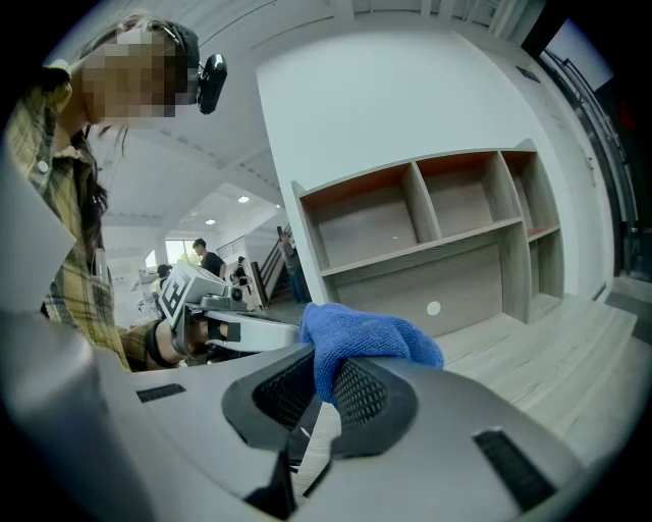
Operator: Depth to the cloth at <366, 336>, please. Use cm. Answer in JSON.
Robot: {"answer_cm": 8.4}
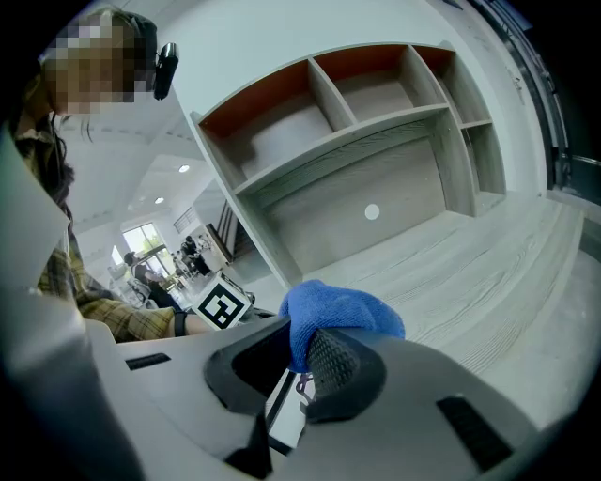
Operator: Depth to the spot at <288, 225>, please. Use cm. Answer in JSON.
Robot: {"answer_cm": 45.5}
